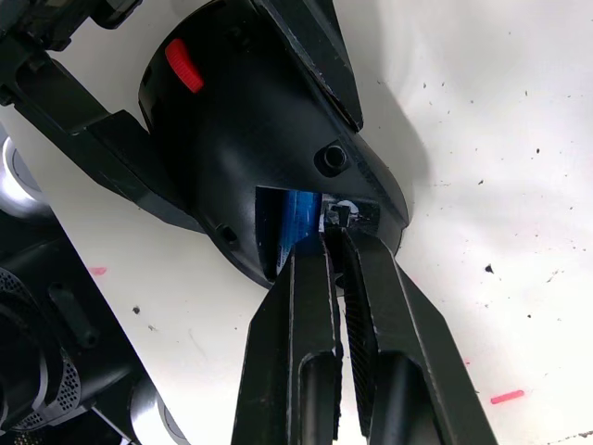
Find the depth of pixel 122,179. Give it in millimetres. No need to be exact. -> 104 millimetres
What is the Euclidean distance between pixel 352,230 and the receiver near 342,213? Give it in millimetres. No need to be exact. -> 9 millimetres
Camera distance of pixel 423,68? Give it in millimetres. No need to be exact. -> 111 millimetres
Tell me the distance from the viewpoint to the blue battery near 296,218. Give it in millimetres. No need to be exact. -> 109 millimetres
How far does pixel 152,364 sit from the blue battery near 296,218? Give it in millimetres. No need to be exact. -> 109 millimetres
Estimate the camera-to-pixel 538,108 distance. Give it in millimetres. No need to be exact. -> 106 millimetres
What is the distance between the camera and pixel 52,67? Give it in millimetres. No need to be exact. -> 104 millimetres
